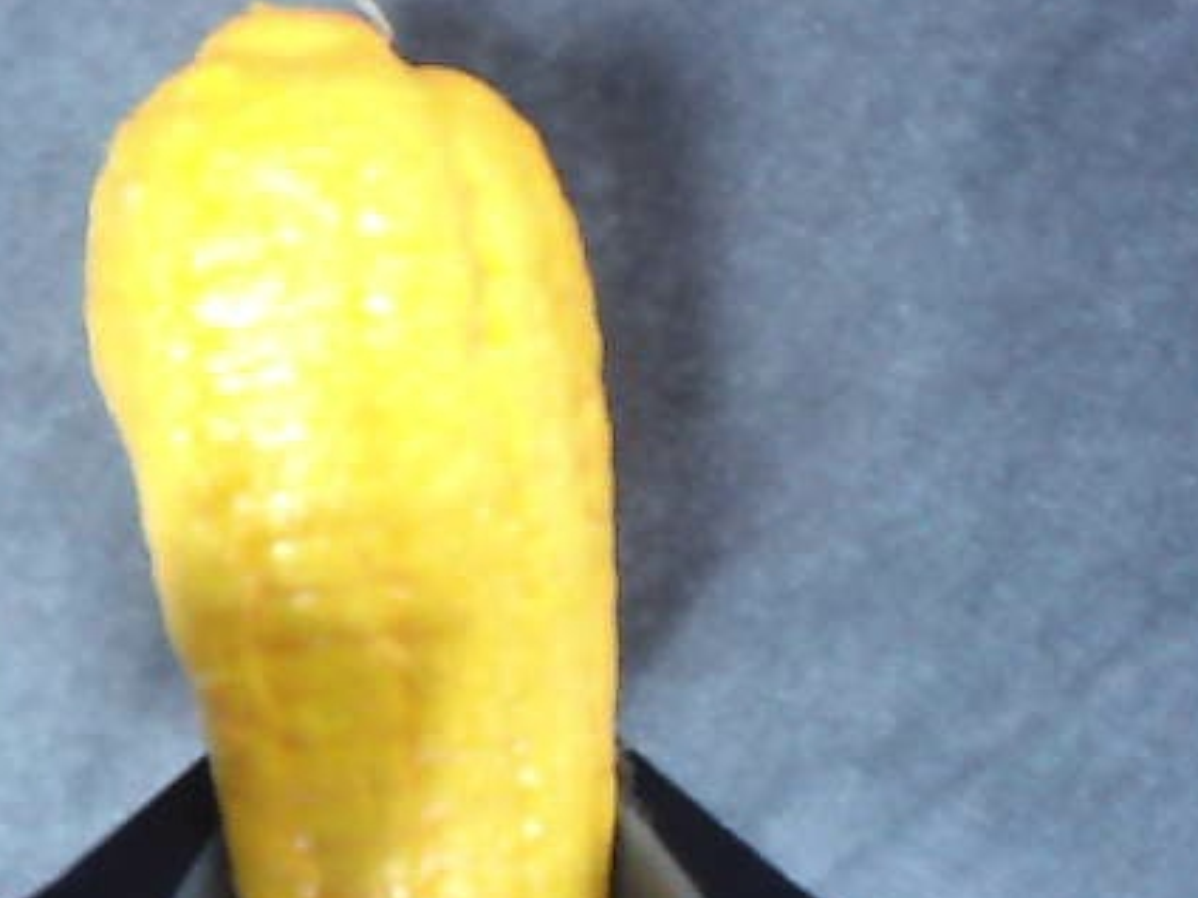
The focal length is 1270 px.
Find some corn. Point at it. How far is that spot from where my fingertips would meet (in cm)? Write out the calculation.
Where the fingertips would meet: pixel (442, 772), depth ≈ 13.4 cm
Corn: pixel (363, 676), depth ≈ 9.7 cm
Ahead = object depth − fingertip depth = 9.7 − 13.4 = -3.7 cm
Right of the fingertips ≈ -0.6 cm
Down from the fingertips ≈ -1.4 cm
Straight-line distance = √(ahead² + right² + down²) = √((-3.7)² + (-0.6)² + (-1.4)²) = 4.0 cm
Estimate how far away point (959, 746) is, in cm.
14.1
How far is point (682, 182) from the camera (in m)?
0.13
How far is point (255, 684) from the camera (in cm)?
9.9
